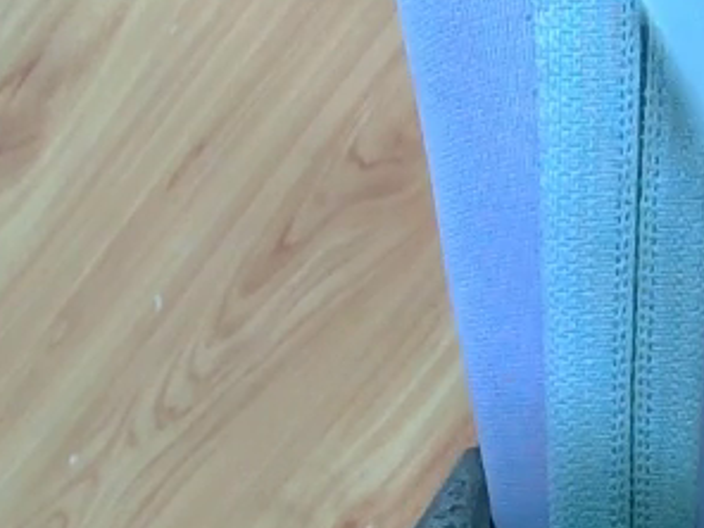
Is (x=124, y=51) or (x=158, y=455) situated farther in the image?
(x=124, y=51)

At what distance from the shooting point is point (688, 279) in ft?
0.29

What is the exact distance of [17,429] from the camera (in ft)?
1.42

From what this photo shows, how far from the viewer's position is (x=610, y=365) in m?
0.09

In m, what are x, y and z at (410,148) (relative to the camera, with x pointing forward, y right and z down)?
(0.371, 0.022, -0.040)

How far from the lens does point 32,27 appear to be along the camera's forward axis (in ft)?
1.74

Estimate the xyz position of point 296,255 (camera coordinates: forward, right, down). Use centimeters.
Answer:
(38.3, -1.7, -0.2)

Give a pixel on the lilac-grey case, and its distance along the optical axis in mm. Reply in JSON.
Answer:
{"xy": [626, 250], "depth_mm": 89}

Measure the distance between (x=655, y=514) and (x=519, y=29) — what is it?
46 millimetres

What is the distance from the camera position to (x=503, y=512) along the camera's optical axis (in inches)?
4.06

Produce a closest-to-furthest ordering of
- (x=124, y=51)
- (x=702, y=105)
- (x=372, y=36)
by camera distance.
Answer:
(x=702, y=105) → (x=372, y=36) → (x=124, y=51)

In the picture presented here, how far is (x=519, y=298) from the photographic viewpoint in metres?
0.10

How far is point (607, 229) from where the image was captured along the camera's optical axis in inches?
3.53

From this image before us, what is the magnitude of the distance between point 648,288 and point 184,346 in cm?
32.1

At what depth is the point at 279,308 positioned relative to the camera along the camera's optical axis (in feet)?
1.24

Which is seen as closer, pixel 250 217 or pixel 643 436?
pixel 643 436

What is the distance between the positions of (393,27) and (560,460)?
12.67 inches

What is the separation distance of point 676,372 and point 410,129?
0.955 feet
